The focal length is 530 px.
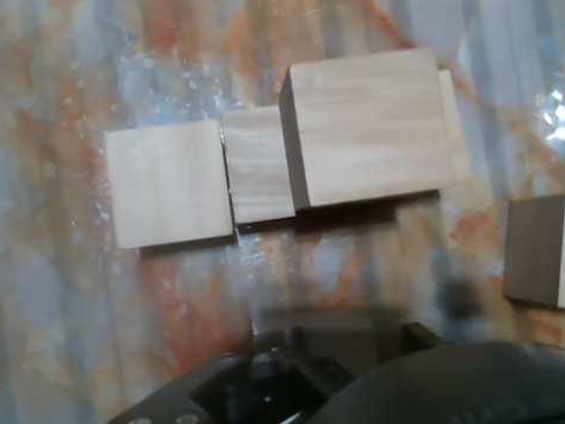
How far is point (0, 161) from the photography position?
31.6 cm

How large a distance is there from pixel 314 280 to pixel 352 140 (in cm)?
13.2

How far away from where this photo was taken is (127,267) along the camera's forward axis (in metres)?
0.319

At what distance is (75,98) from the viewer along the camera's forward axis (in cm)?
32.1

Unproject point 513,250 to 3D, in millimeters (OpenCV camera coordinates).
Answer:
(141, 23, 330)

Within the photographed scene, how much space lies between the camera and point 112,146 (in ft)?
0.871

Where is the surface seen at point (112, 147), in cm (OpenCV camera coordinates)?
(-8.6, -3.2, 26.5)

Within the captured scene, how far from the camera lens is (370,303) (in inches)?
12.99

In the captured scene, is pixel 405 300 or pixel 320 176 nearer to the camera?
pixel 320 176

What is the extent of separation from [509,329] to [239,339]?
16.7cm

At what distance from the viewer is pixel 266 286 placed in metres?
0.325

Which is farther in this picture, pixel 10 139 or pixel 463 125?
pixel 463 125

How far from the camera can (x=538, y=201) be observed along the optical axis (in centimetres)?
31.0

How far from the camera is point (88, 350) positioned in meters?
0.314

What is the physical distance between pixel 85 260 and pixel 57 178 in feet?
0.173

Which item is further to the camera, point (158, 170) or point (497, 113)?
point (497, 113)

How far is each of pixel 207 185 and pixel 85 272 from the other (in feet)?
0.349
